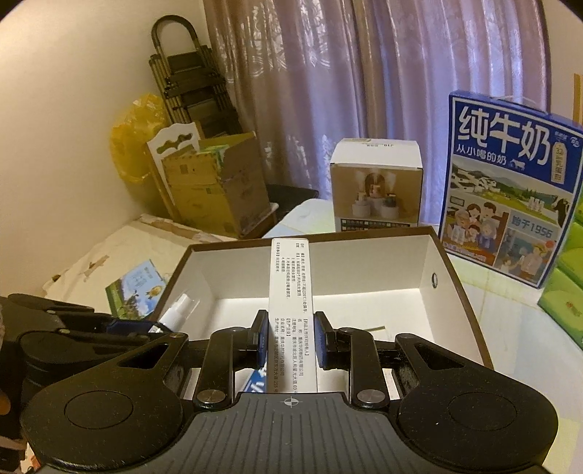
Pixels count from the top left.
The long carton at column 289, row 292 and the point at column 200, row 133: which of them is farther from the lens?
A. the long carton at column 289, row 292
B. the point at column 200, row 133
B.
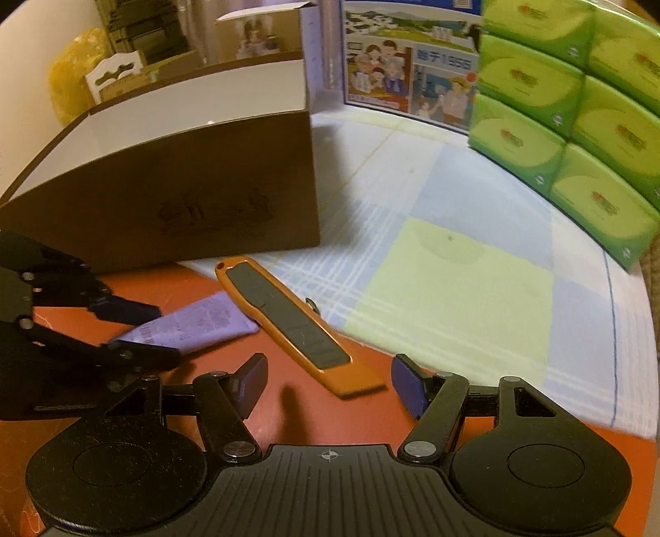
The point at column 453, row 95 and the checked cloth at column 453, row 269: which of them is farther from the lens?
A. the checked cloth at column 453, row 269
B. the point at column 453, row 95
B.
